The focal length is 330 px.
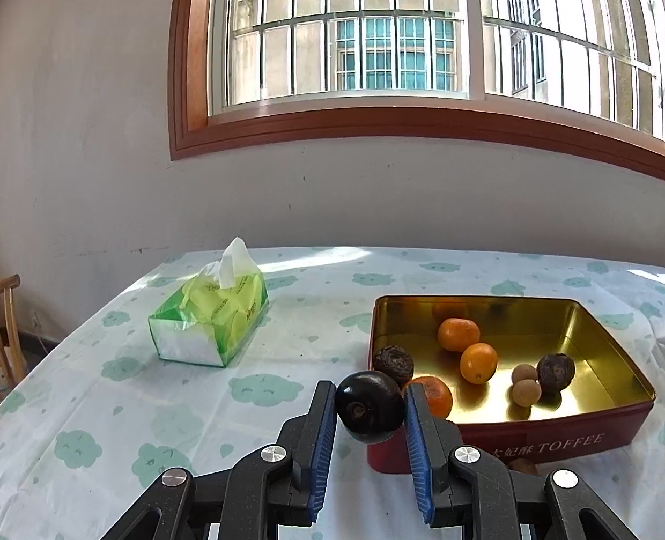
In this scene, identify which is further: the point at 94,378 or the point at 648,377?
the point at 94,378

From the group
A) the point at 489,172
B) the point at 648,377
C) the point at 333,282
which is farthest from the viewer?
the point at 489,172

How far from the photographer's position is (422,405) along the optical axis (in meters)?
0.099

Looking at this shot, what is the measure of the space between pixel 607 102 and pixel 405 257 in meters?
0.874

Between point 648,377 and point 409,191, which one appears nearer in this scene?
point 648,377

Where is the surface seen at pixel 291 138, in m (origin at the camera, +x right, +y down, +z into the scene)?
(-0.096, -0.296, 0.698)

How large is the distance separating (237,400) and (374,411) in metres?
0.204

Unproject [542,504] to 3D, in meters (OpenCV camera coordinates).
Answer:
(0.049, 0.054, 0.051)

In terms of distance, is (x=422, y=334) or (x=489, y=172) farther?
(x=489, y=172)

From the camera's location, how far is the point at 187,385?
0.951 feet

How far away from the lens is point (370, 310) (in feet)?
1.342

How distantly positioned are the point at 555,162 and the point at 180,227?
3.133ft

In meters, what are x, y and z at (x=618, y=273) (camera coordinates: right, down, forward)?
(0.562, -0.011, 0.475)

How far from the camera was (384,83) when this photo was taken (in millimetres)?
813

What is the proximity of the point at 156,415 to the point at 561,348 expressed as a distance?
0.426m

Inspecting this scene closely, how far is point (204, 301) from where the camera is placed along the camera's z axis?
32.9cm

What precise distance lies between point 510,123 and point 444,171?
18.8 cm

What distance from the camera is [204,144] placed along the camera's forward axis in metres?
0.742

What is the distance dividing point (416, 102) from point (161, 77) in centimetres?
67.5

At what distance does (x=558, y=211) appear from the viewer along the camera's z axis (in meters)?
0.622

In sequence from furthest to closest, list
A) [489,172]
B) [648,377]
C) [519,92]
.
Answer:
1. [519,92]
2. [489,172]
3. [648,377]

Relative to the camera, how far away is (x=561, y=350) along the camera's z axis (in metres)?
0.295

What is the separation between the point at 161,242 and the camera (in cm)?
87.9
